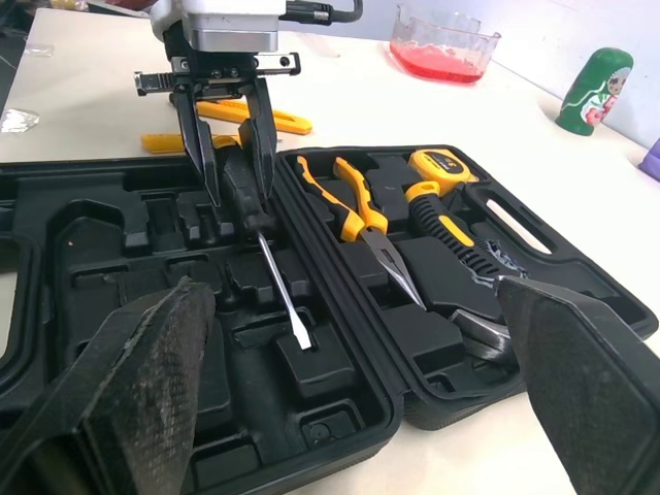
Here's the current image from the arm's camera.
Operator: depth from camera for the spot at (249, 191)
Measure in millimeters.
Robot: 267mm
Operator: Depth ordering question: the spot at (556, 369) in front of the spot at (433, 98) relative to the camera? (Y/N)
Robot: Y
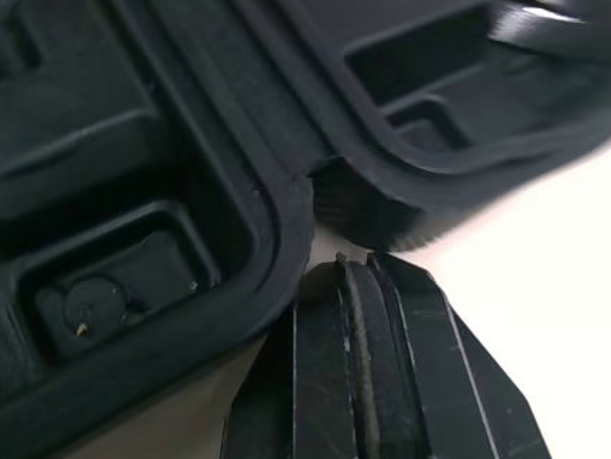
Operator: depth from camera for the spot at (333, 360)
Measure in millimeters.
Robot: 67mm
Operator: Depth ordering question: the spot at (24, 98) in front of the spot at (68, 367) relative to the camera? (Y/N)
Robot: N
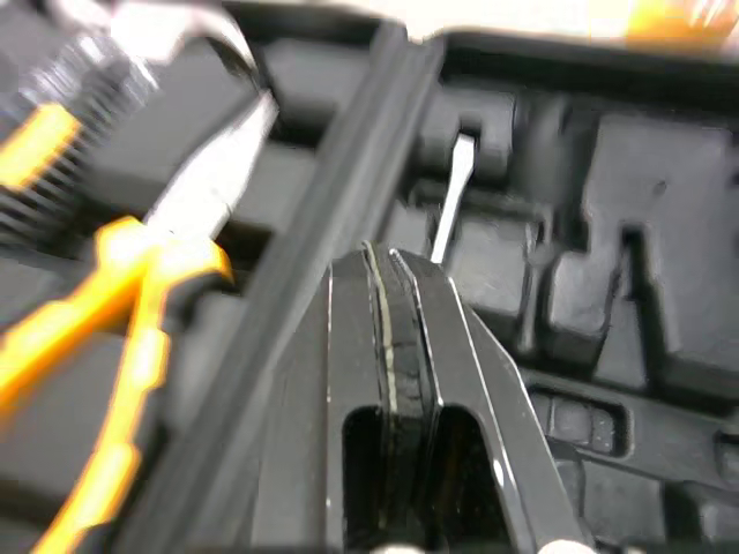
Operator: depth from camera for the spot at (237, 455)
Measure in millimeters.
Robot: 99mm
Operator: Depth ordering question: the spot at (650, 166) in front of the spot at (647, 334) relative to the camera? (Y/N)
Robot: N
